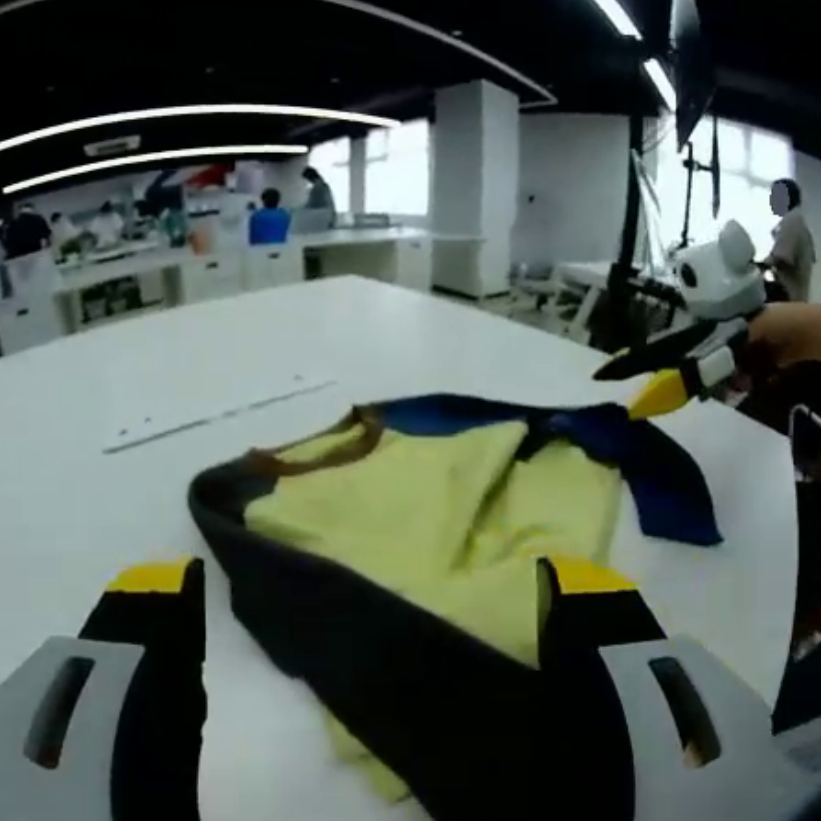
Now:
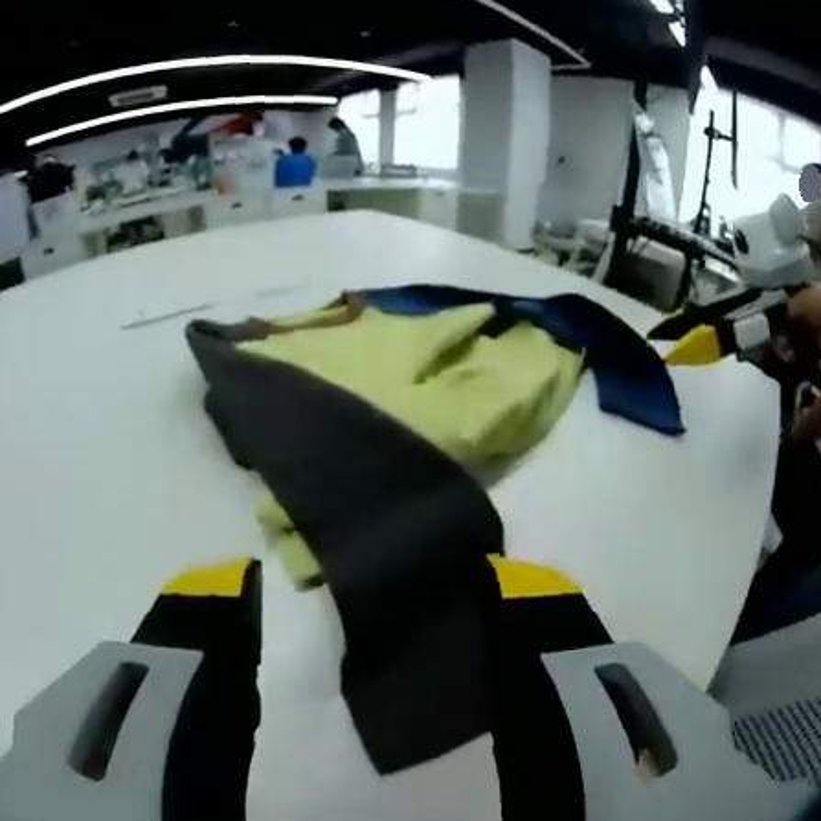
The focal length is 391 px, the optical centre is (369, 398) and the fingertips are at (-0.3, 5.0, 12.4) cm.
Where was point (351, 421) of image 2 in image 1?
[404, 633]
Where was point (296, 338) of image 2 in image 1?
[311, 484]
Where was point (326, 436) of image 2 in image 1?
[384, 662]
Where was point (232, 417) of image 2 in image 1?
[263, 621]
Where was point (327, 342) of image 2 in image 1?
[348, 492]
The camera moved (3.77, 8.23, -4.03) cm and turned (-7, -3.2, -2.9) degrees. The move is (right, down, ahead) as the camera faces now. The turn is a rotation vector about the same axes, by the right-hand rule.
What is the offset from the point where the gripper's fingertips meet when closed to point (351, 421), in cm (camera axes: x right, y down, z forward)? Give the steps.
Match in image 1: (404, 633)
Lens distortion: too large to triangulate
Estimated depth ~ 20.1 cm
Right of the camera = (x - centre x) * depth / focal length = (351 - 369) * 20.1 / 391 = -0.9 cm
Down from the camera = (y - centre y) * depth / focal length = (421 - 398) * 20.1 / 391 = 1.2 cm
Offset = (right, down, depth) - fingertips = (-0.9, 1.2, 20.1) - (-0.3, 5.0, 12.4) = (-0.6, -3.8, 7.7) cm
If I closed now, would that point be between the fingertips? no
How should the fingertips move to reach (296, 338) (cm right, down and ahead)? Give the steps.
Match in image 1: (311, 484)
Lens distortion: small
Corrected for the turn = (311, 484) rotated by (7, 3.2, 2.9) degrees = (331, 432)
Shift in y = 432 - 338 = 94 px
Pixels from centre = 432 - 398 = 34 px
Depth = (focal length * move down - pixels from centre * move ahead) / shift = (391 * 8.23 - 34 * (-4.03)) / 94 = (3217.93 - (-137.02)) / 94 = 3354.95 / 94 = 35.7 cm
Right of the camera = (x - centre x) * depth / focal length = (296 - 369) * 35.7 / 391 = -6.7 cm
Down from the camera = (y - centre y) * depth / focal length = (338 - 398) * 35.7 / 391 = -5.5 cm
Offset = (right, down, depth) - fingertips = (-6.7, -5.5, 35.7) - (-0.3, 5.0, 12.4) = (-6.4, -10.5, 23.3) cm
If I closed now, would that point be between the fingertips? no
